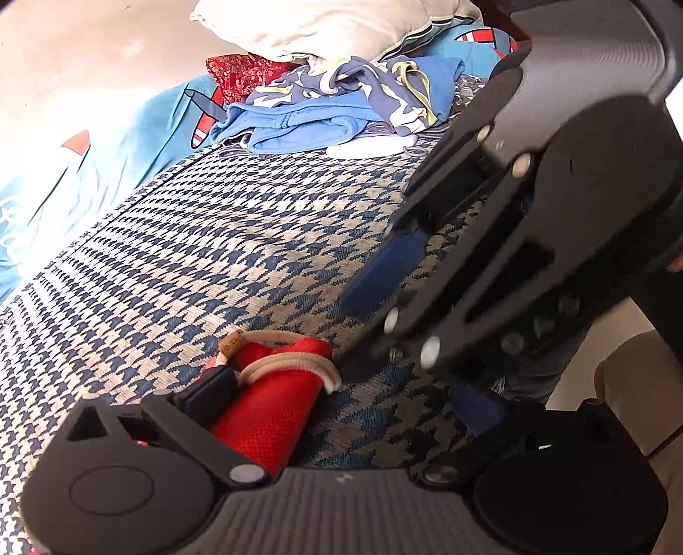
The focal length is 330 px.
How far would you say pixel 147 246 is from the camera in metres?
0.329

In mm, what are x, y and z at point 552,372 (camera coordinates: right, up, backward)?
(219, -96, -282)

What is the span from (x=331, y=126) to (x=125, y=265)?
0.310 meters

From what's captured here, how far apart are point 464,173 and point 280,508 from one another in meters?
0.136

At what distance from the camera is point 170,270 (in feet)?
0.921

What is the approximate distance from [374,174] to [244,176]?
188mm

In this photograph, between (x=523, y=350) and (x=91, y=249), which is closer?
(x=523, y=350)

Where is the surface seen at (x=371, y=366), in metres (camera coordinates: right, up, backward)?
(0.012, -0.035, -0.127)

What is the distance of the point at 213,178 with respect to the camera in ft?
1.463

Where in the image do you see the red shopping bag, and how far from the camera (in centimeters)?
(268,415), 12.0 centimeters

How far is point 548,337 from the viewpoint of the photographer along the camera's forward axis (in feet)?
0.209

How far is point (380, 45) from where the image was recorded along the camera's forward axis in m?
0.386

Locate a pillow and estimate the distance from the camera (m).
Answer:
(331, 20), 0.364 m

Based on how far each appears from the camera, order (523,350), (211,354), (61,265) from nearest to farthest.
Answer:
(523,350), (211,354), (61,265)

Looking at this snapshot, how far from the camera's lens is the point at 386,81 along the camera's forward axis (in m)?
0.357

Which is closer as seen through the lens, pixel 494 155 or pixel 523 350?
pixel 523 350

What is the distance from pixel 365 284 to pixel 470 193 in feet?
0.217

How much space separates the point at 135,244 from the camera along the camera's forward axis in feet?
1.108

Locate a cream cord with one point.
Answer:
[291,360]

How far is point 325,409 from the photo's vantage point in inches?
5.88
